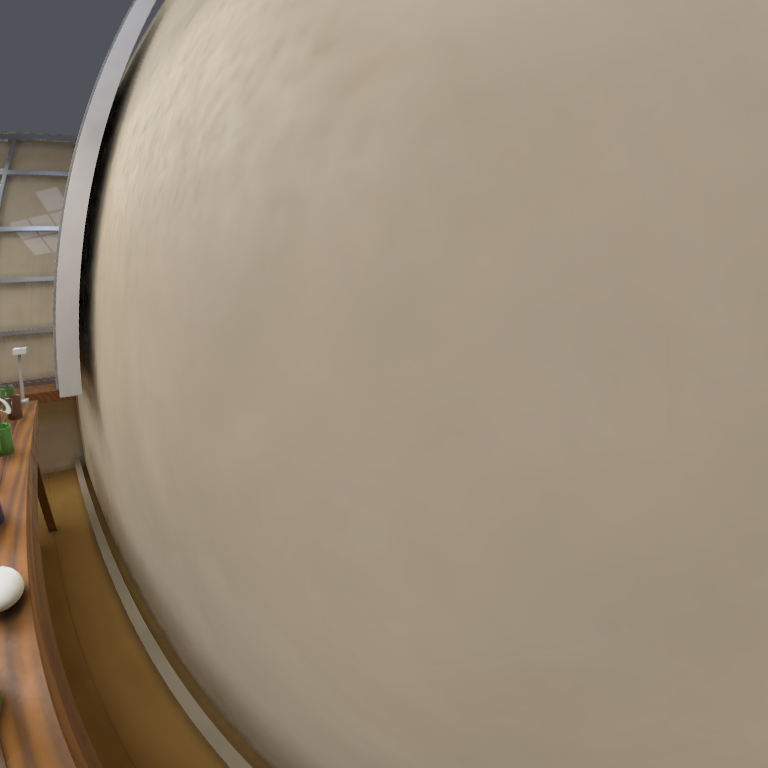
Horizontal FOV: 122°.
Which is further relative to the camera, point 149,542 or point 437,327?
point 149,542

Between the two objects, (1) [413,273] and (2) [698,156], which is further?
(1) [413,273]

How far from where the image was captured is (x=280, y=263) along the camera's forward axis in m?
0.20

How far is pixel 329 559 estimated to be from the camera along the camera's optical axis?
204 mm

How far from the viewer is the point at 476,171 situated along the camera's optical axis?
0.12 metres

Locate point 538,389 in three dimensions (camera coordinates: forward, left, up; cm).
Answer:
(11.9, -5.4, -0.2)

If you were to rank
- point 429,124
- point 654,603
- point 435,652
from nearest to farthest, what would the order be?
point 654,603 < point 429,124 < point 435,652

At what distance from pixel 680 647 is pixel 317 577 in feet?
0.70

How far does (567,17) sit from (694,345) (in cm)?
14.3

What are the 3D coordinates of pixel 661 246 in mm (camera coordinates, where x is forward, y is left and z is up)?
(86, -89, 44)

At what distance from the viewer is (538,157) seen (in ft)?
0.35

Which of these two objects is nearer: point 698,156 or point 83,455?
point 698,156

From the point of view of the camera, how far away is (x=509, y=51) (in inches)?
3.96

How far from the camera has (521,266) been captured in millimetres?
118

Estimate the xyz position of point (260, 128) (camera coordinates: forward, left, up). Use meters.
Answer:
(0.210, 0.091, 0.189)

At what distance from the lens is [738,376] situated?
7.4 centimetres

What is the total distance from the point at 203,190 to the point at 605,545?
38.0 cm

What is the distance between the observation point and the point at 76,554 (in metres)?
1.20

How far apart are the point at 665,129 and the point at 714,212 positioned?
0.110 feet

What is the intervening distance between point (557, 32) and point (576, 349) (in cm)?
13.6

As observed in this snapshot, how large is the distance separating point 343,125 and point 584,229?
13.9 cm

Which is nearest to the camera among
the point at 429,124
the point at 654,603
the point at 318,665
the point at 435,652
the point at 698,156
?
the point at 698,156

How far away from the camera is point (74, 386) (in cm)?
83.1
